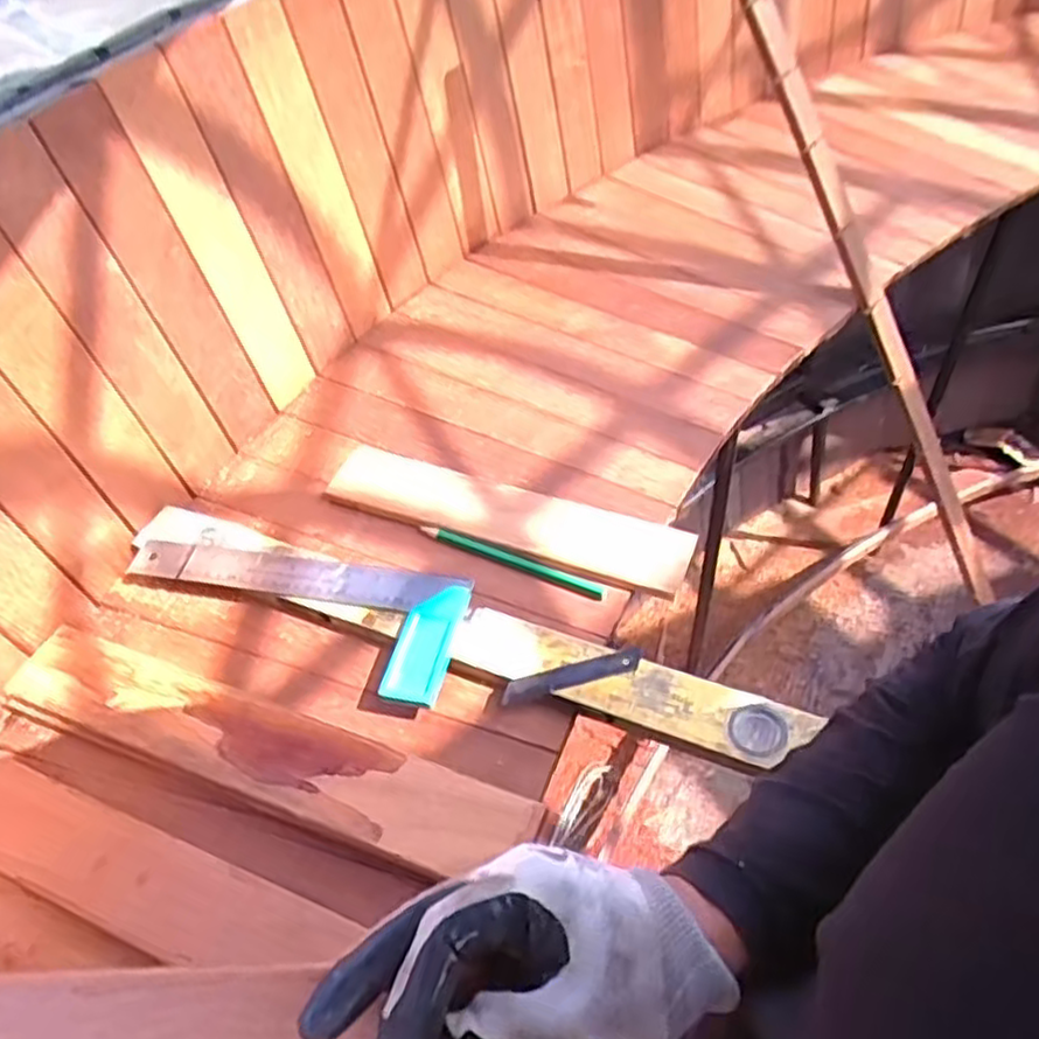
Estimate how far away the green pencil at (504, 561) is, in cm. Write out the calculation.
Edge pixels: (422, 528), (604, 596)
Real size across the line of sight ≈ 16.1 cm
Size in the image = √((604 − 422)² + (596 − 528)²) = 194 px
Focal length ≈ 810 px
Distance = focal length × real size ÷ size in the image = 810 × 16.1 ÷ 194 = 67.2 cm
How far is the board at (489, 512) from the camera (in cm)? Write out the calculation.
Edge pixels: (333, 475), (687, 569)
Real size across the line of sight ≈ 31.8 cm
Size in the image = √((687 − 333)² + (569 − 475)²) = 366 px
Distance = focal length × real size ÷ size in the image = 810 × 31.8 ÷ 366 = 70.4 cm
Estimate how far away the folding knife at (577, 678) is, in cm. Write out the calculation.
Edge pixels: (500, 698), (641, 656)
Real size across the line of sight ≈ 10.6 cm
Size in the image = √((641 − 500)² + (698 − 656)²) = 147 px
Distance = focal length × real size ÷ size in the image = 810 × 10.6 ÷ 147 = 58.4 cm
